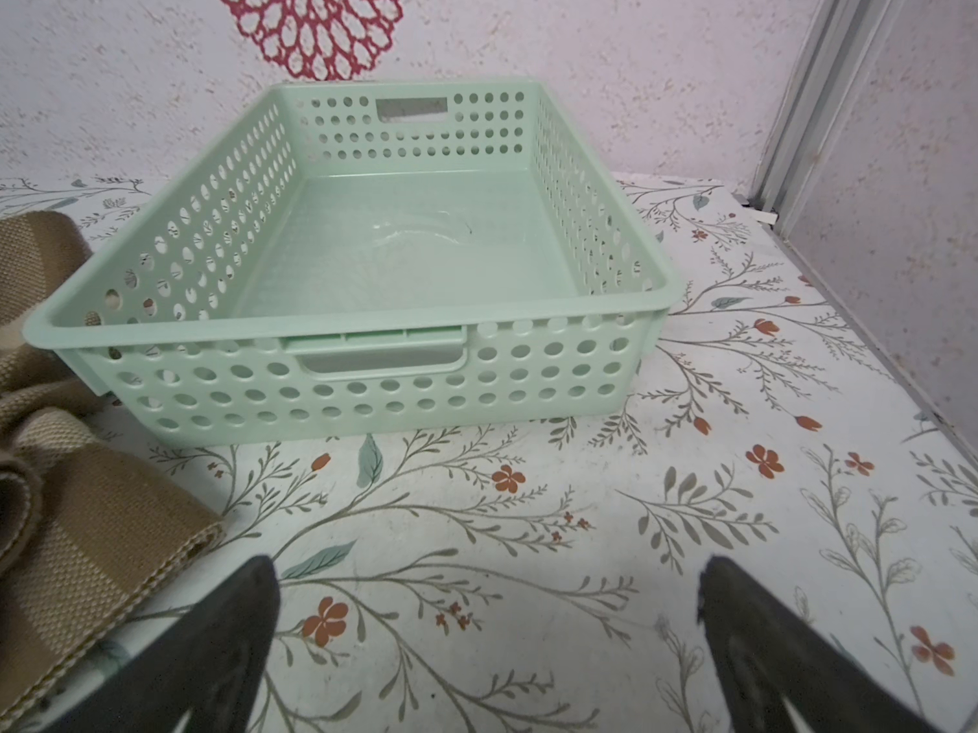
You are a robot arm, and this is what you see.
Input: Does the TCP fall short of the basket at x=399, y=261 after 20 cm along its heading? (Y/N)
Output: Y
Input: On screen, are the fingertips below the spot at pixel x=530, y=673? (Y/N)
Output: N
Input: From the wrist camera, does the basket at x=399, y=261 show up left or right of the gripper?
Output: left
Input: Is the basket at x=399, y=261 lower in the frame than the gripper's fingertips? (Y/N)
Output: N
